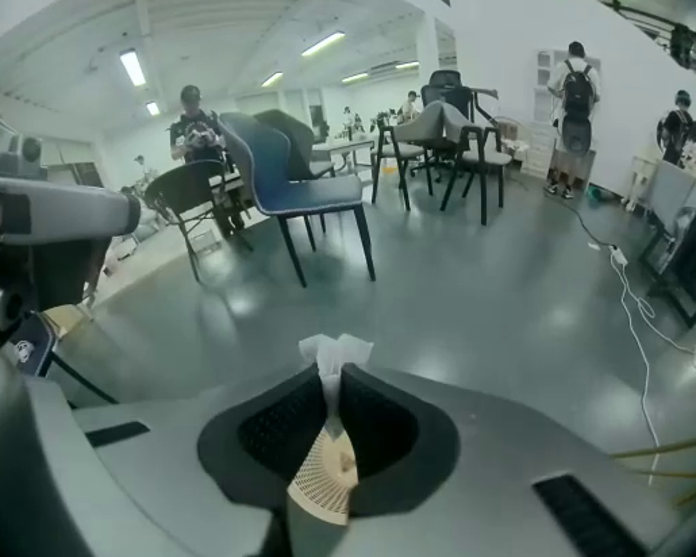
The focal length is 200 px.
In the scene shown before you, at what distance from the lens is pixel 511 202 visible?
5.269 feet

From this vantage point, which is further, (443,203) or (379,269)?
(443,203)

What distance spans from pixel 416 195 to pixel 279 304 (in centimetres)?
162.3

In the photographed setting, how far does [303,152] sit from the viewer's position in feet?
3.276

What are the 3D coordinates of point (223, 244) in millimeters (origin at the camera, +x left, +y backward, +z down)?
(1053, -1536, -281)

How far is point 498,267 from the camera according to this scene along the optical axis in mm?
995

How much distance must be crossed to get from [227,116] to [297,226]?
1056 millimetres

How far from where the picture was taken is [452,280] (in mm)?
967

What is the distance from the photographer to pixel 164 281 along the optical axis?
124.3cm

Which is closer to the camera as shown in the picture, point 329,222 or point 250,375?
point 250,375

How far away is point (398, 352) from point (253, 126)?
1.146 metres

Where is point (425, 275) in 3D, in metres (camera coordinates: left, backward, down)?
(-0.393, -1.016, -0.014)

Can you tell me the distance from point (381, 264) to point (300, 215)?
547 mm

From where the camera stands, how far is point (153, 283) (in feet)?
4.083

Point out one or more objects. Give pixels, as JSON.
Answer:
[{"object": "white tissue", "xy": [335, 350]}]

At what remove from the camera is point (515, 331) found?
71.3 cm

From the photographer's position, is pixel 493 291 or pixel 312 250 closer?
pixel 493 291

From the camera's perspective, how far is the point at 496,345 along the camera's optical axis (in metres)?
0.688
